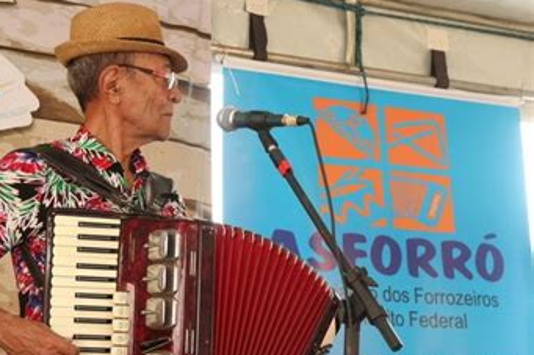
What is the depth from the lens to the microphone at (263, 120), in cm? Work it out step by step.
Opposite edges: (216, 119), (309, 119)
True span across the view ≈ 20.3 cm
Apparent span = 309 − 216 = 93 px
Focal length ≈ 2050 px
Depth = focal length × true span ÷ apparent span = 2050 × 20.3 ÷ 93 = 447.5 cm
